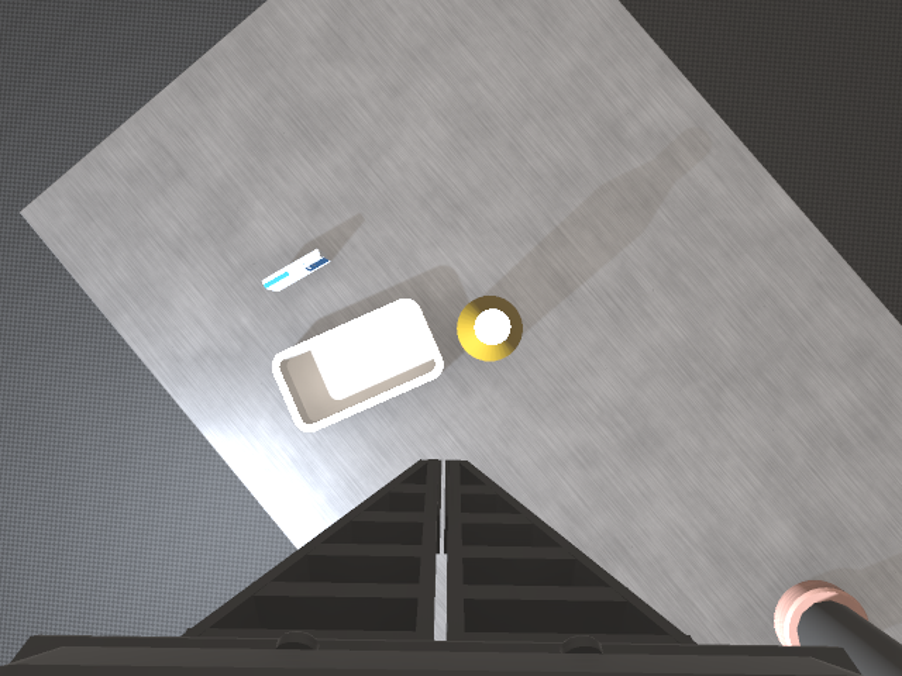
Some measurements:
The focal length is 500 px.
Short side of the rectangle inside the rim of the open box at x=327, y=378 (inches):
3.0 inches
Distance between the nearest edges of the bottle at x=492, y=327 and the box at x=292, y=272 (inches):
6.3 inches
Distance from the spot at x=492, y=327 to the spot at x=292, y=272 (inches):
9.4 inches
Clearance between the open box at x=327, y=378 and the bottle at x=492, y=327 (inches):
1.0 inches
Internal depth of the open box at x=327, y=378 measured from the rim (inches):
0.9 inches
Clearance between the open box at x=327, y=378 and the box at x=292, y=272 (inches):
2.7 inches
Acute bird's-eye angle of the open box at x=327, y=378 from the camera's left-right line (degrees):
24 degrees
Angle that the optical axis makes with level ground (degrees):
89 degrees
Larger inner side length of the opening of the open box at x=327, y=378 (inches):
6.1 inches
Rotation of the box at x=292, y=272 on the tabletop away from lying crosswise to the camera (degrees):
30 degrees
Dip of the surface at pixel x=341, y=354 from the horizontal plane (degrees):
0 degrees
